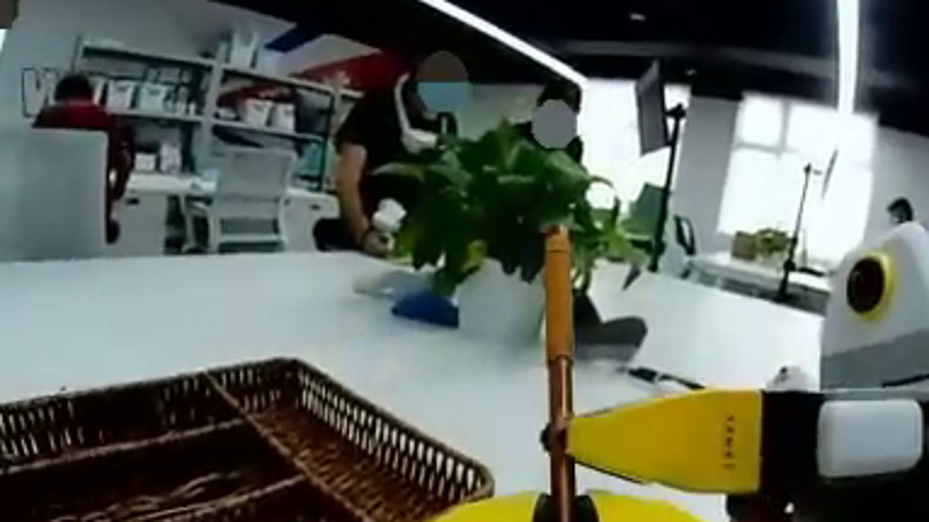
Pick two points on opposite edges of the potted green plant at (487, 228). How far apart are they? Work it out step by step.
Physical size ≈ 24.7 cm
Opposite edges: (432, 271), (573, 163)
Size in the image = √((573 − 432)² + (271 − 163)²) = 178 px
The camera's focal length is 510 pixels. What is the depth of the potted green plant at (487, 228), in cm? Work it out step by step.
Distance from the camera = focal length × physical size ÷ size in the image = 510 × 24.7 ÷ 178 = 70.8 cm
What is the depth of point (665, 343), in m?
0.930
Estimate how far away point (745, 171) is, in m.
4.689
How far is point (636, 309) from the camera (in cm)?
118.0
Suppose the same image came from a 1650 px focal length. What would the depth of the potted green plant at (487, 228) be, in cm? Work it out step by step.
Distance from the camera = focal length × physical size ÷ size in the image = 1650 × 24.7 ÷ 178 = 229.0 cm
